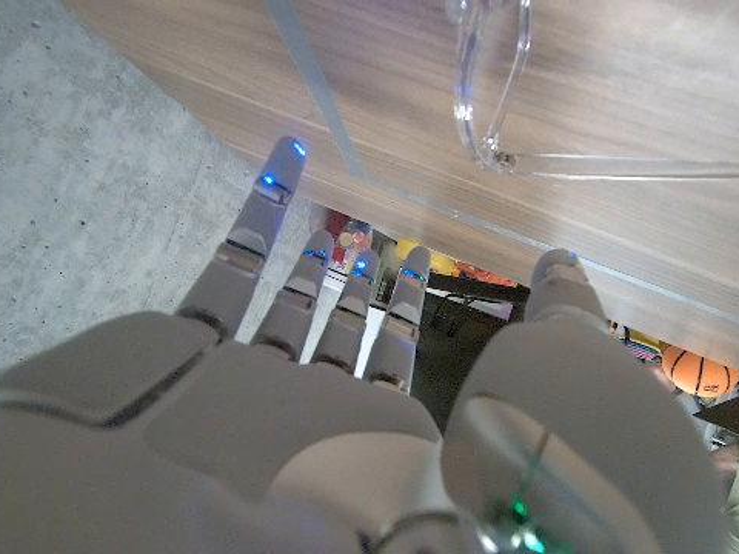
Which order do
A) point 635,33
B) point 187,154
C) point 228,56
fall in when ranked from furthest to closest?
point 187,154 → point 228,56 → point 635,33

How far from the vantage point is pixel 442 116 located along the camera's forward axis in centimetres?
20.6

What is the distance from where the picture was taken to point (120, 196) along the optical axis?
39.0cm

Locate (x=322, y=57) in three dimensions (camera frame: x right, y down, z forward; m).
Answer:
(-0.027, -0.119, 0.206)

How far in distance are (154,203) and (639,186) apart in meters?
0.48

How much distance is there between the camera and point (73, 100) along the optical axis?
32.0cm

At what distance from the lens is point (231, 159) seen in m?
0.54

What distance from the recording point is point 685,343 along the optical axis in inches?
18.83

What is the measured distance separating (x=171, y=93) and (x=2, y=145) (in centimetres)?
15.6

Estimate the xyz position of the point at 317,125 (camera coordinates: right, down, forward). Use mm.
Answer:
(-44, -122, 304)

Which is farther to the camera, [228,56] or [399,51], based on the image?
[228,56]

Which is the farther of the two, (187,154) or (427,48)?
(187,154)

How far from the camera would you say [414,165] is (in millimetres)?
291

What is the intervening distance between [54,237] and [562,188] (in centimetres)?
43.8

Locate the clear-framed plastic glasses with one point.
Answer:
(499, 93)

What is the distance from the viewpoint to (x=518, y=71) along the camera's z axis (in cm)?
13.6

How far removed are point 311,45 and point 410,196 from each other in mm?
198

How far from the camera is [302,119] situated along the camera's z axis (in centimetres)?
30.4
